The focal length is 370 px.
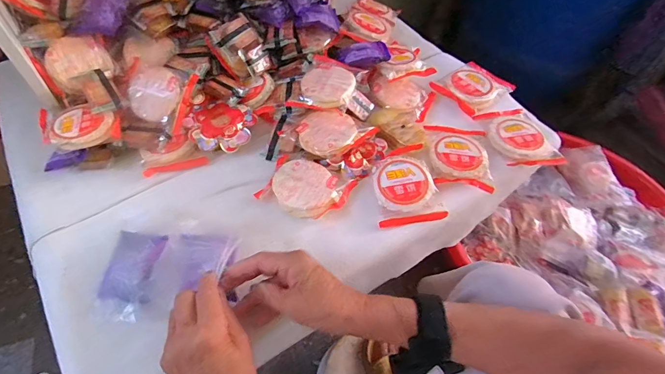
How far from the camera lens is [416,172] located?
0.485 meters

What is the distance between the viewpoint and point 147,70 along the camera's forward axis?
19.15 inches

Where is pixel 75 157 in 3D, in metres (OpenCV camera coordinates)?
(-0.335, -0.038, 0.449)

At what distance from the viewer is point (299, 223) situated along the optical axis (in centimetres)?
45.1

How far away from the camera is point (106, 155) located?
473mm

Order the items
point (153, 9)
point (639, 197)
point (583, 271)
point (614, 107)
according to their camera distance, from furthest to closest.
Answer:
point (614, 107) > point (639, 197) > point (583, 271) > point (153, 9)

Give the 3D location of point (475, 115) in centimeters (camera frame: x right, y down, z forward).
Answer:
(21.4, -10.8, 57.3)

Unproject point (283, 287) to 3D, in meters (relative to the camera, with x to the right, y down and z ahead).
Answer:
(-0.049, 0.099, 0.355)

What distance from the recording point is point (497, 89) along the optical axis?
59.6cm

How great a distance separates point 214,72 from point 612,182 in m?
0.945

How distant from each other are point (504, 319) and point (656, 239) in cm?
75.0

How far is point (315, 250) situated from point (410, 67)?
32.7 centimetres

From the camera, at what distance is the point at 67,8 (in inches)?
18.64

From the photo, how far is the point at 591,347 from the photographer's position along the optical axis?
31.2 cm

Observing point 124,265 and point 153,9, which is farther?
point 153,9

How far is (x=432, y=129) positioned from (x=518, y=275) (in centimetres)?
23.8

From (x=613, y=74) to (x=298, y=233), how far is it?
1.127 m

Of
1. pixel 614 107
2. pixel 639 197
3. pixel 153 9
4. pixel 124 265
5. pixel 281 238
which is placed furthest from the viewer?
pixel 614 107

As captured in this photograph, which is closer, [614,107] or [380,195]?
[380,195]

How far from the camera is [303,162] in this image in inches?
19.29

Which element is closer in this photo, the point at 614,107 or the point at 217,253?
the point at 217,253

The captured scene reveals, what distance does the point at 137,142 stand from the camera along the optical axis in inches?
18.86

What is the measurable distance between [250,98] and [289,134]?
0.315ft
